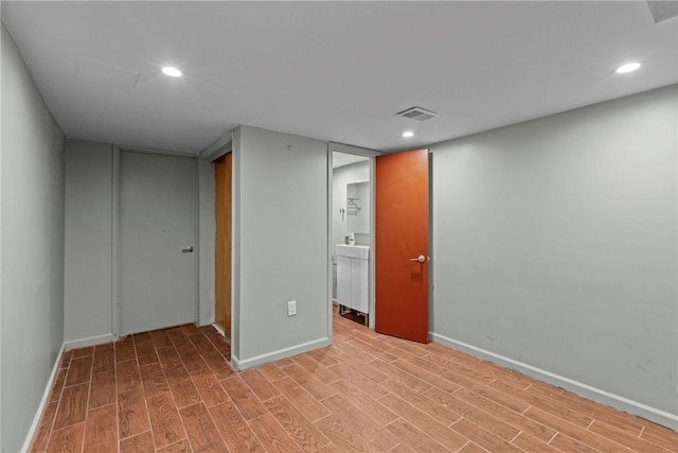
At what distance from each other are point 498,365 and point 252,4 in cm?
331

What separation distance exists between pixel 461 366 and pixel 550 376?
70 cm

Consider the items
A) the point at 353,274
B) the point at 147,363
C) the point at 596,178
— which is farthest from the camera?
the point at 353,274

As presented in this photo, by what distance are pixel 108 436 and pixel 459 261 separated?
317 cm

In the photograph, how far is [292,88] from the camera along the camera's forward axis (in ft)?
6.68

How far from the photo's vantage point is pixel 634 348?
7.22ft

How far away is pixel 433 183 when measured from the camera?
3.53 meters

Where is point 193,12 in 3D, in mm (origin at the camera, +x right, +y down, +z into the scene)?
(-605, -889, 1294)

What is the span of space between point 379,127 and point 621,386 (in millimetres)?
2731

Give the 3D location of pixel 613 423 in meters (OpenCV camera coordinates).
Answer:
(1.84, 1.32, 2.08)

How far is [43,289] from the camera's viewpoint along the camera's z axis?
2293mm

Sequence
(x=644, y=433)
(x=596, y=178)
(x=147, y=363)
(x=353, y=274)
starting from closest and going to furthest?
(x=644, y=433) → (x=596, y=178) → (x=147, y=363) → (x=353, y=274)

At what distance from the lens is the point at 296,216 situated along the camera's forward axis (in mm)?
3160

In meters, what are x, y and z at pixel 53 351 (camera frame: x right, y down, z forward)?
(-2.44, 1.07, 2.66)

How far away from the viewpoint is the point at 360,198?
462 centimetres

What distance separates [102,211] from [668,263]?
16.5 feet

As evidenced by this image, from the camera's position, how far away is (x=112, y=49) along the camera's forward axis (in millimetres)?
1572

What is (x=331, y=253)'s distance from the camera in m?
3.46

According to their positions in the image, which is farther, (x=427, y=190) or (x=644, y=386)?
(x=427, y=190)

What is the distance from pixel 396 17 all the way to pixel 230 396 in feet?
8.79

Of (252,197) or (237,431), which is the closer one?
(237,431)

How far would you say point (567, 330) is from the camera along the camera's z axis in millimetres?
2510

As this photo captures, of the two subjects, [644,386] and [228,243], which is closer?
[644,386]
